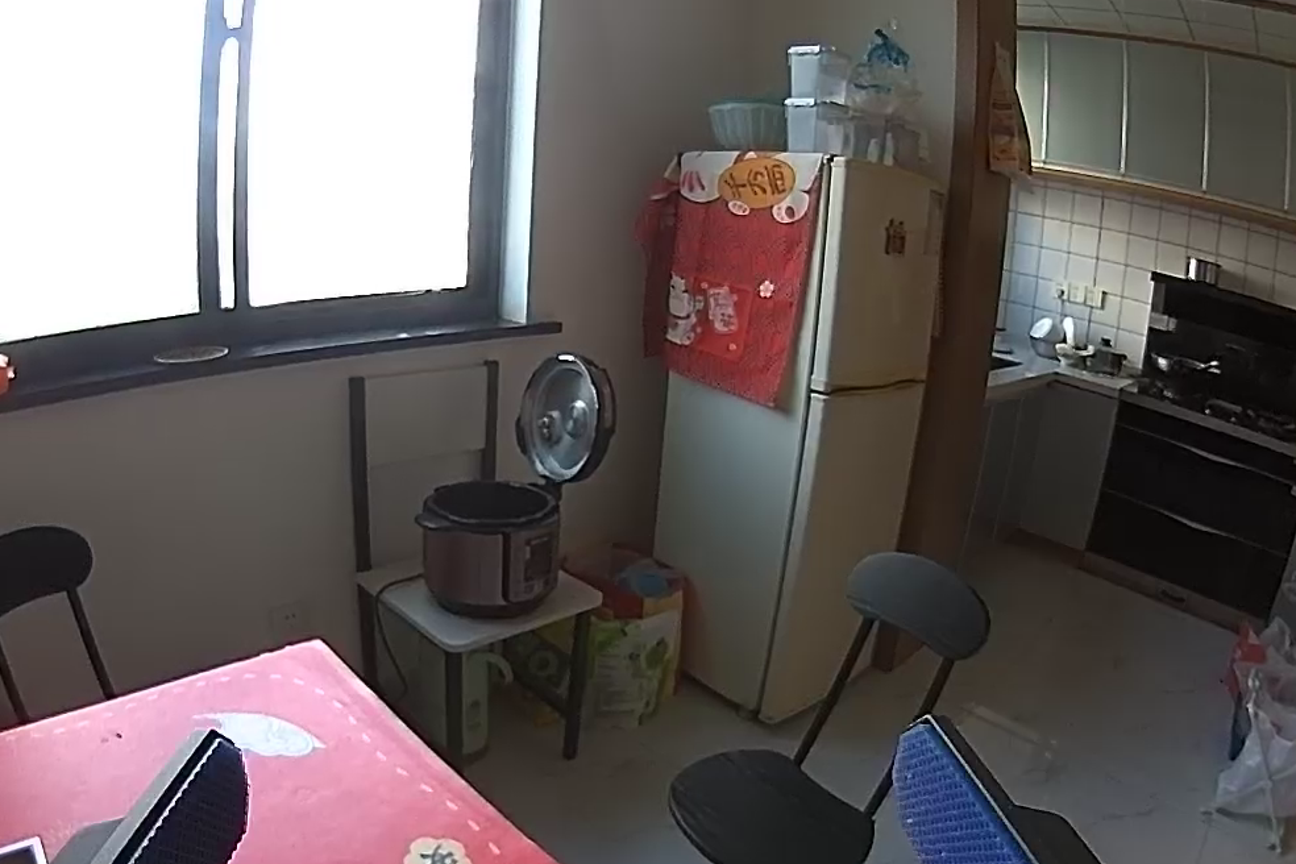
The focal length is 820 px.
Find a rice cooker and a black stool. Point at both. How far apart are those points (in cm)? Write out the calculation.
Rice cooker: at (491, 535), depth ≈ 149.6 cm
Black stool: at (755, 814), depth ≈ 108.1 cm
Offset across the image ≈ 56.0 cm
Depth offset = 149.6 - 108.1 = 41.5 cm
Total distance = sqrt(offset across the image^2 + depth offset^2) = sqrt(56.0^2 + 41.5^2) = 69.7 cm
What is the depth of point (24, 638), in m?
1.28
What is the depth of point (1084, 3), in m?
2.20
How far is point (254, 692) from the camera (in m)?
0.80
